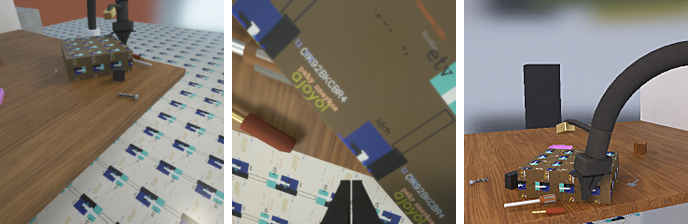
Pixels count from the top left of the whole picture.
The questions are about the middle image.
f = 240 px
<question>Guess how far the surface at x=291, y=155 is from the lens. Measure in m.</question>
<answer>1.140 meters.</answer>
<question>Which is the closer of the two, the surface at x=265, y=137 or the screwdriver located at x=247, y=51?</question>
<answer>The screwdriver located at x=247, y=51.</answer>
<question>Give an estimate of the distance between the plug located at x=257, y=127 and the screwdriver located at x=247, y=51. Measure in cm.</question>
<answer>5.4 centimeters.</answer>
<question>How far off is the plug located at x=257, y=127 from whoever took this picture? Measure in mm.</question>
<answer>169 millimeters.</answer>
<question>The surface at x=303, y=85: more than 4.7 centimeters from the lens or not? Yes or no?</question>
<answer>Yes.</answer>
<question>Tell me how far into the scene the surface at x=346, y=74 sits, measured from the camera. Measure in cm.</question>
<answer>8.4 centimeters.</answer>
